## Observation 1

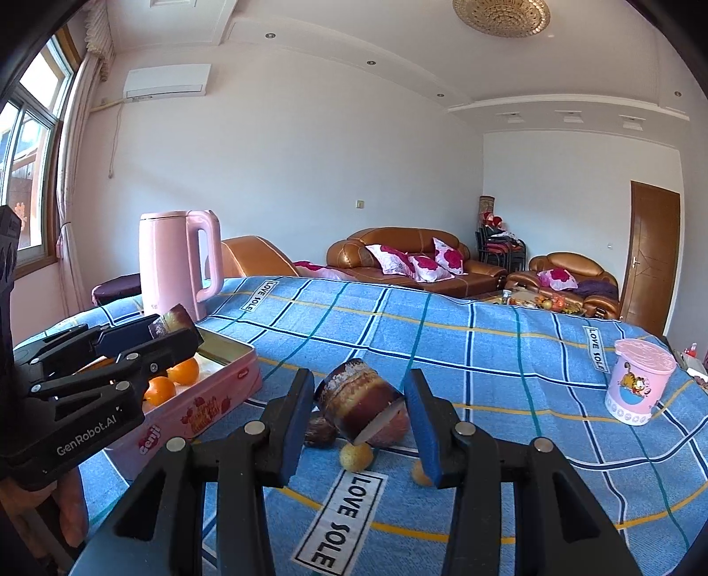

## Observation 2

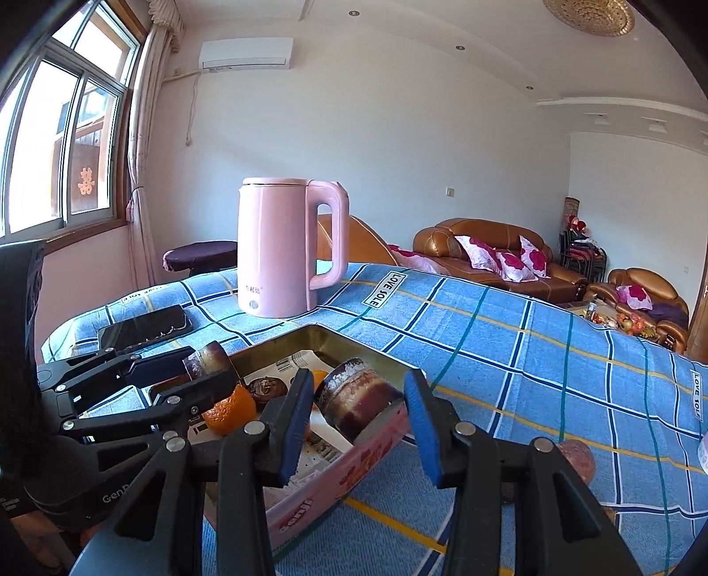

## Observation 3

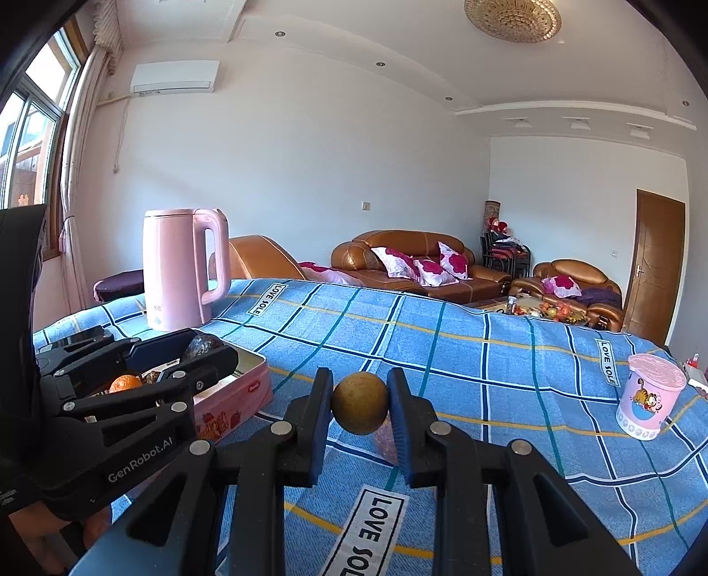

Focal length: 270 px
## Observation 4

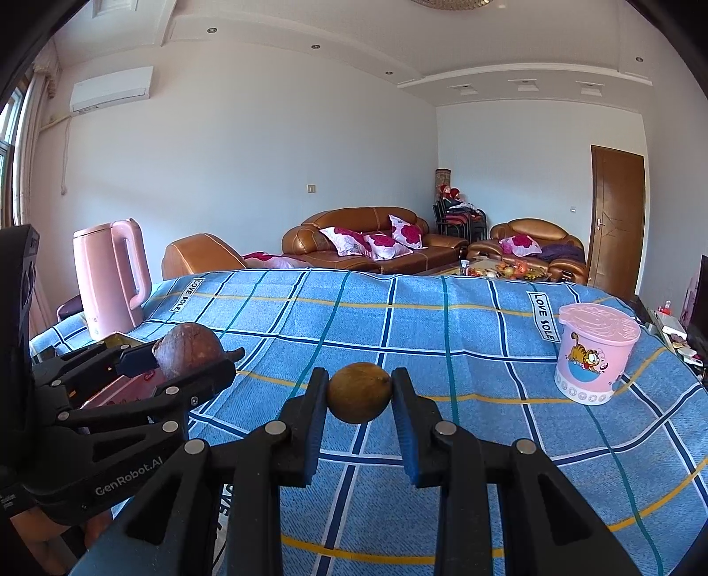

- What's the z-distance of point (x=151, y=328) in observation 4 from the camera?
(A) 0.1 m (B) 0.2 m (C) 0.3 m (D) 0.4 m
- (D)
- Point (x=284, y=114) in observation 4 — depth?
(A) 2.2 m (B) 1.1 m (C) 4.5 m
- (A)
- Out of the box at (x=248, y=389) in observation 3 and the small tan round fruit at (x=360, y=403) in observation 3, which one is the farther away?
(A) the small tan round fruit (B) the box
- (B)
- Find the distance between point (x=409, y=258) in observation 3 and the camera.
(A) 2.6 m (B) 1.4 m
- (A)
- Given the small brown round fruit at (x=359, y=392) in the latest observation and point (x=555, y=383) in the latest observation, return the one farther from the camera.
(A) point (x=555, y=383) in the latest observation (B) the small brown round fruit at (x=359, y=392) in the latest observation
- (A)
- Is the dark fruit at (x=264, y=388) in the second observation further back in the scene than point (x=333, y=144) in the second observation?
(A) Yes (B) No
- (B)
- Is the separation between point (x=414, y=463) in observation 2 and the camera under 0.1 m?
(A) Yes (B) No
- (B)
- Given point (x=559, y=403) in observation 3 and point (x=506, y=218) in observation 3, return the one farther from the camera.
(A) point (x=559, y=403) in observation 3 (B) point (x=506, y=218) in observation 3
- (B)
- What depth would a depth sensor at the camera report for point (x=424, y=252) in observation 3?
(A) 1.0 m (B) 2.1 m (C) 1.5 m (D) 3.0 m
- (D)
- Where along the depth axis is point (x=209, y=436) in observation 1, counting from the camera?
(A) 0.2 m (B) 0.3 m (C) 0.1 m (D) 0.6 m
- (A)
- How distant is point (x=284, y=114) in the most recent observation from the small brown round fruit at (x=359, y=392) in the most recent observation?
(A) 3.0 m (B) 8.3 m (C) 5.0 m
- (A)
